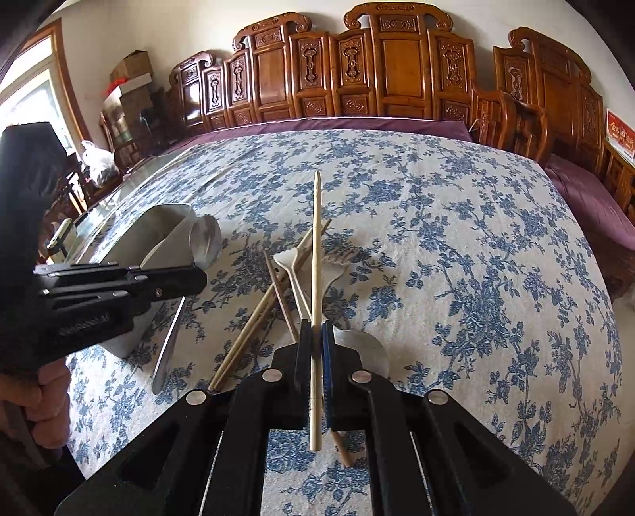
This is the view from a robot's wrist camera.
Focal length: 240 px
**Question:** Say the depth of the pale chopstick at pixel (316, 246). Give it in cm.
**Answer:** 15.5

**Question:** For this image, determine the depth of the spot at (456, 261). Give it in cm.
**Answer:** 22.0

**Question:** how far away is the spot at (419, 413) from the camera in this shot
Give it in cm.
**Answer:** 6.4

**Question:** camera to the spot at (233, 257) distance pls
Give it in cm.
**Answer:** 27.5

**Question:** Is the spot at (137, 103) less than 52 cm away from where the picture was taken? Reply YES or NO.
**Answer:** NO

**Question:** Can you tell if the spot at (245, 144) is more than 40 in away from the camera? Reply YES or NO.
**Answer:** NO

